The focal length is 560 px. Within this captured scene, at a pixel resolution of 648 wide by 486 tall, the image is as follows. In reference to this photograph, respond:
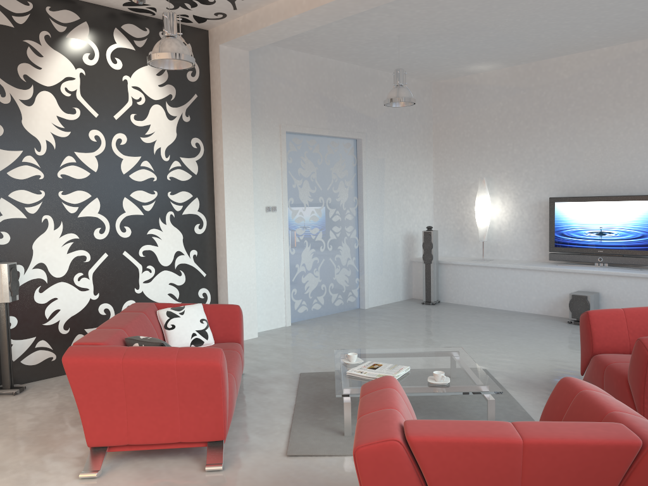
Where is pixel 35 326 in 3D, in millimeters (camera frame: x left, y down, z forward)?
(2611, 752, 5072)

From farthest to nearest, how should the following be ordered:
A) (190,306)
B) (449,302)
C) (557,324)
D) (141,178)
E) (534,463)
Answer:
(449,302) → (557,324) → (141,178) → (190,306) → (534,463)

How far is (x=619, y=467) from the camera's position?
6.17 ft

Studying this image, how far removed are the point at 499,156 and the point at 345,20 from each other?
11.9ft

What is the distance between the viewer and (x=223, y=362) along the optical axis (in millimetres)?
3364

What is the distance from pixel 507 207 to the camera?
8.44m

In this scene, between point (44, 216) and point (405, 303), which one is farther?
point (405, 303)

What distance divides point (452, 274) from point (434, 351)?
3.96 metres

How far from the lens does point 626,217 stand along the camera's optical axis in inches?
277

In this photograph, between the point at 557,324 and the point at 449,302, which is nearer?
the point at 557,324

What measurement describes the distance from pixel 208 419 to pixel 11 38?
3.78 meters

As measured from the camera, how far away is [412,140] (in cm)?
891

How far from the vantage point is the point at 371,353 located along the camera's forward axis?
469 centimetres

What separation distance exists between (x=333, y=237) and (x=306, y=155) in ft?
4.01

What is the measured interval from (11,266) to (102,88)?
6.24 feet

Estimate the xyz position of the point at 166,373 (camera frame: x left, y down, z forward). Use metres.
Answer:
(0.92, 0.76, 3.29)

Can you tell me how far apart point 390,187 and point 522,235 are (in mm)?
2076

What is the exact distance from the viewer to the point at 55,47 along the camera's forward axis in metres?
5.11

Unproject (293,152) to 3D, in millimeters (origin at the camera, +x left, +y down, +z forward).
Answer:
(399, -1171, 7287)

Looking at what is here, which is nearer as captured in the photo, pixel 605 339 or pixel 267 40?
pixel 605 339

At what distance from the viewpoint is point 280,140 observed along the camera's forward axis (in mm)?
7007

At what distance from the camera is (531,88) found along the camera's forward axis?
26.4 feet

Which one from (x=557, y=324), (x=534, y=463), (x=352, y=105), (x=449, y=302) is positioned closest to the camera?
(x=534, y=463)
